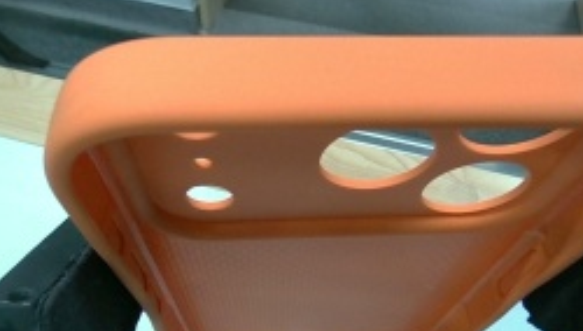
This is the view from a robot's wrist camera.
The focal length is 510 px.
1. In three-dimensional space, how far apart are the point at <33, 141> and the point at <299, 5>?
(A) 134.9 cm (B) 63.1 cm
A
2. What's the camera-distance offset of the point at <10, 89> beyond the point at <318, 217>?
(A) 38.3 cm (B) 5.4 cm (C) 19.9 cm (D) 10.3 cm
A
3. If I'm looking through this camera, how far away is the point at <64, 315>?
(A) 6.8 cm (B) 3.1 cm
A
4. Which is the far one, the point at <215, 17> or the point at <24, 178>?
(A) the point at <215, 17> (B) the point at <24, 178>
A
5. Is the point at <33, 141> more in the foreground than the point at <299, 5>?
(A) No (B) Yes
B
